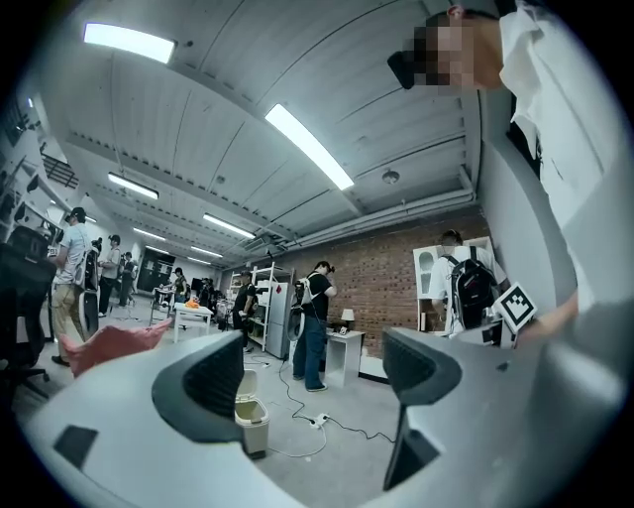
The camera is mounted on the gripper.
The distance between the lens and the point at (339, 345) is 2.26 metres.
The point at (334, 319) lies at roughly 2.71 metres from the camera.
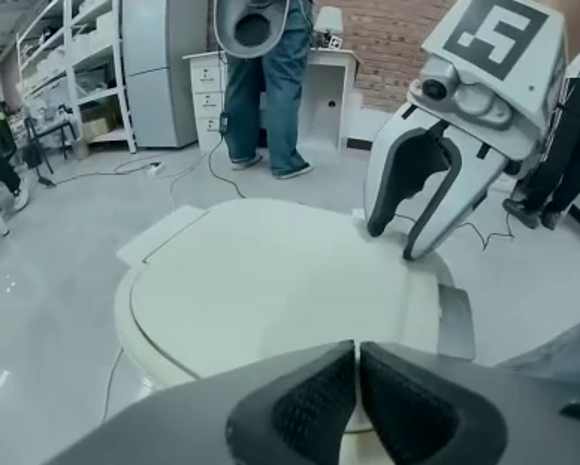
The distance between the lens and the lid at (275, 284) is 0.15 metres.
The point at (233, 316) lies at roughly 0.14 metres from the camera.
